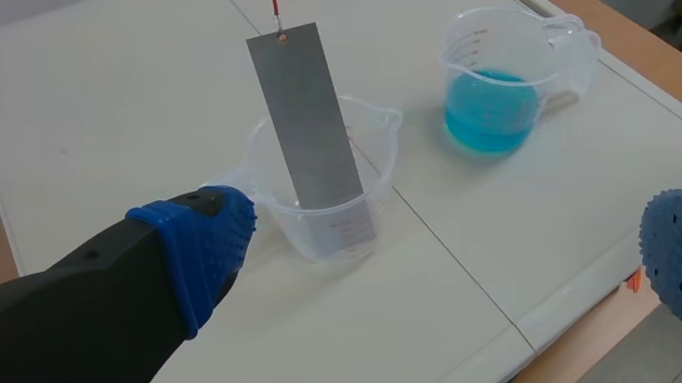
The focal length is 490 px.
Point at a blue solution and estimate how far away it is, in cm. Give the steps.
Position in the image: (491, 118)
Edges: (446, 106), (535, 124)
Apparent span = sqrt((535 - 446)**2 + (124 - 106)**2) = 91 px
Real span ~ 7.3 cm
Depth = focal length * real span / apparent span = 490 * 7.3 / 91 = 39.3 cm
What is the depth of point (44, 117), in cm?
42.4
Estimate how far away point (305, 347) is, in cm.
31.6
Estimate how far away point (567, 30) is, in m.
0.386
